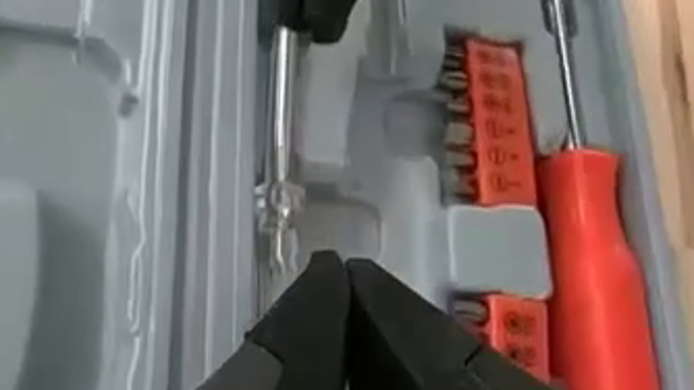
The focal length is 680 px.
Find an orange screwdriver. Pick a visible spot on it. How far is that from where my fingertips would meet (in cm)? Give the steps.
Where the fingertips would meet: at (340, 286), depth ≈ 11.0 cm
Orange screwdriver: at (601, 355), depth ≈ 15.8 cm
Ahead = object depth - fingertip depth = 15.8 - 11.0 = 4.8 cm
Right of the fingertips ≈ 6.6 cm
Down from the fingertips ≈ 2.5 cm
Total distance = √(ahead² + right² + down²) = √(4.8² + 6.6² + 2.5²) = 8.5 cm
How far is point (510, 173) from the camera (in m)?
0.173
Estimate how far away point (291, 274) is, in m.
0.146
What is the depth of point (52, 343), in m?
0.135
